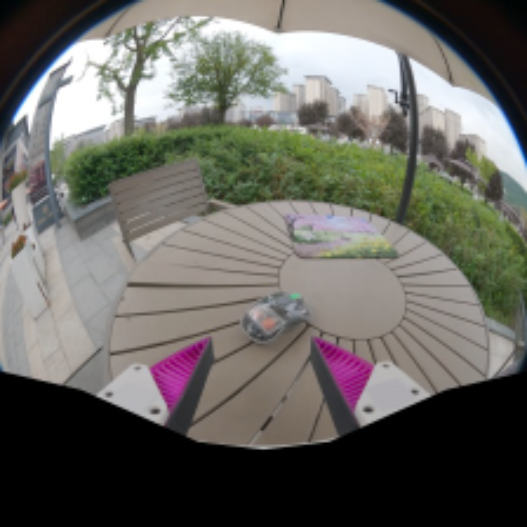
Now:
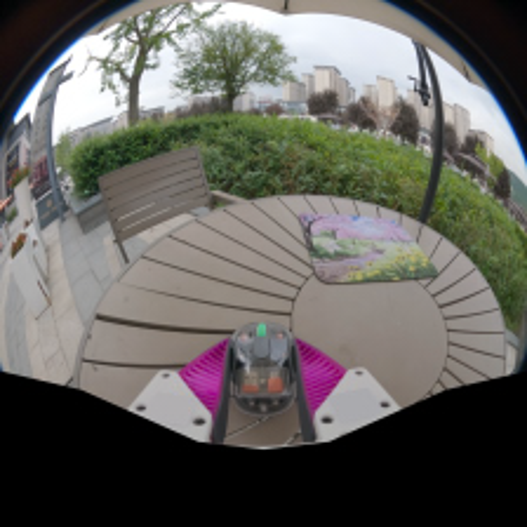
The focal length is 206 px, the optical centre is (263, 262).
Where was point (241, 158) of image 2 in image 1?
[233, 170]
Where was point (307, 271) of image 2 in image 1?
[288, 251]
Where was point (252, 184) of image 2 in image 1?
[244, 194]
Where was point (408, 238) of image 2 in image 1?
[374, 231]
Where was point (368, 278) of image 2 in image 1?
[335, 256]
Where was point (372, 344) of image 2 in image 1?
[337, 295]
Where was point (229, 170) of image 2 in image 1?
[221, 181]
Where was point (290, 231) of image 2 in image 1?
[276, 226]
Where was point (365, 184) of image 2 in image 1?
[349, 192]
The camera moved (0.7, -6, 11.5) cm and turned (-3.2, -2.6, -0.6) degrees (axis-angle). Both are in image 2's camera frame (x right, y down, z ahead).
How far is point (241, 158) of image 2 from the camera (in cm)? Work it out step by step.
In image 1: (233, 170)
Lens distortion: too large to triangulate
Estimated depth ≈ 217.0 cm
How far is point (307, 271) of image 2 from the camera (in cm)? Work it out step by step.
In image 1: (288, 251)
Lens distortion: small
With the camera's turn undone = (288, 251) rotated by (3.2, 2.6, 0.6) degrees = (298, 240)
Parallax in y = 240 - 271 = -31 px
Pixels from centre = 240 - 262 = -22 px
Depth = (focal length · move down - pixels from centre · move ahead) / parallax = (206 · (-6) - (-22) · 11.5) / (-31) = (-1236 - (-253)) / (-31) = -983 / (-31) = 31.7 cm
